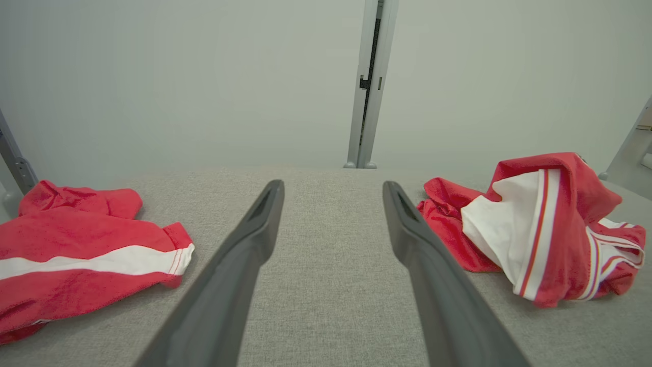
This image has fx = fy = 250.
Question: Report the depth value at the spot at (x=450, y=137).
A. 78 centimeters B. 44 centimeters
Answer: A

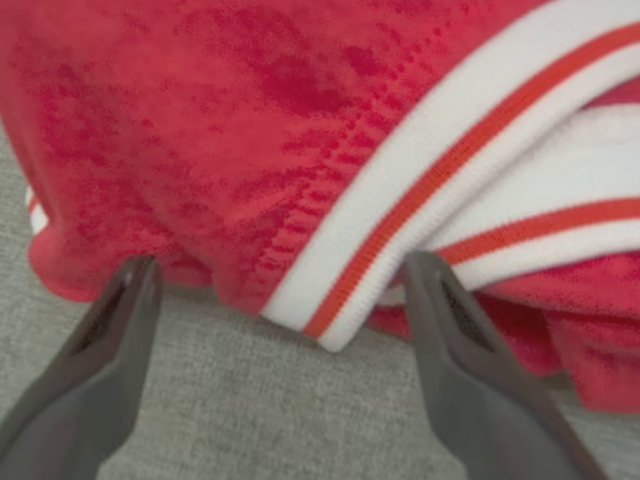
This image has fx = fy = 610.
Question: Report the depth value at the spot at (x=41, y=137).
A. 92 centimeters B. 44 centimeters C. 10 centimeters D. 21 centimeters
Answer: C

